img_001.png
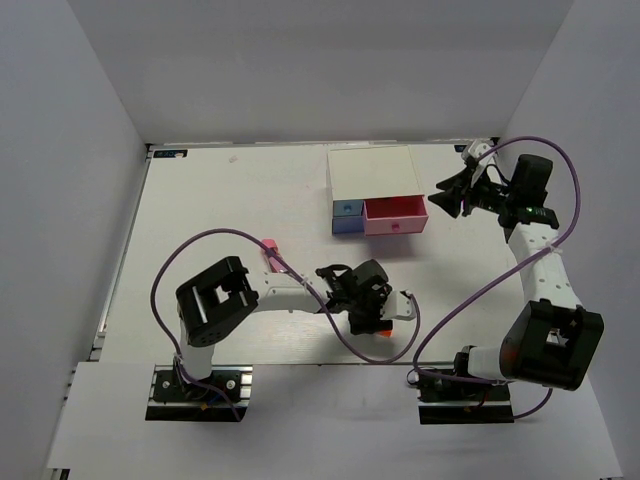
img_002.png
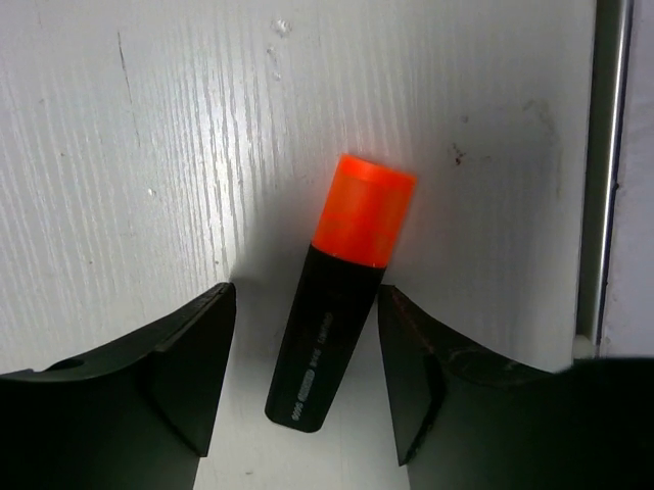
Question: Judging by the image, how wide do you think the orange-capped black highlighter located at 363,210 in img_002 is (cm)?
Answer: Around 2.6cm

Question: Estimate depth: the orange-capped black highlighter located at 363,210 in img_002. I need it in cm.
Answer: Around 12.9cm

